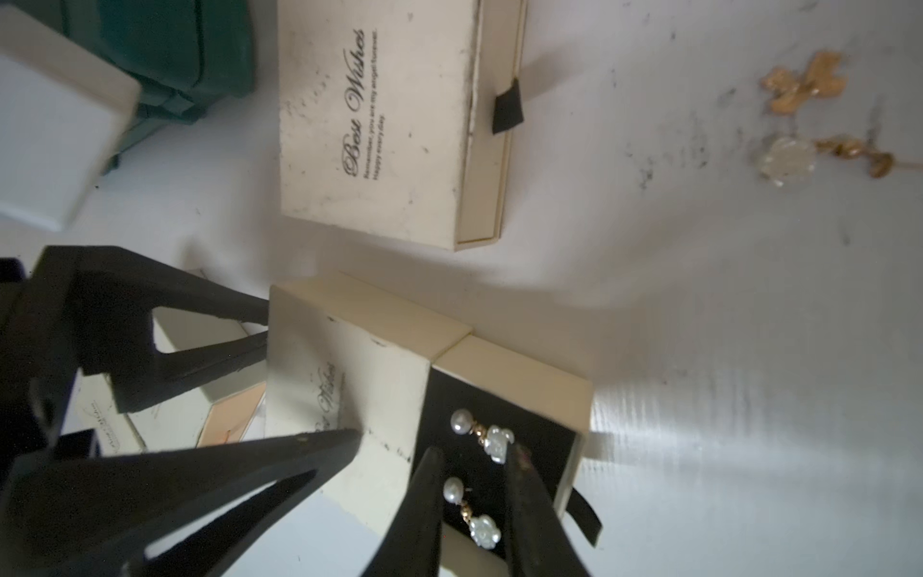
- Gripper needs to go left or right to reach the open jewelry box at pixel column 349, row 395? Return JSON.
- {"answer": "left"}
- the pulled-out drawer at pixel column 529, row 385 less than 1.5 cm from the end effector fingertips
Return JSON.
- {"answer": false}
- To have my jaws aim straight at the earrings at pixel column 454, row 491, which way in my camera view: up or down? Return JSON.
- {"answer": "down"}
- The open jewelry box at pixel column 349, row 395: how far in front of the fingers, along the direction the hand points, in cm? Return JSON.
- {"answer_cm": 3.0}
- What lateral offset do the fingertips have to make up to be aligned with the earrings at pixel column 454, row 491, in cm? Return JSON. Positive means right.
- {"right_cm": -0.4}
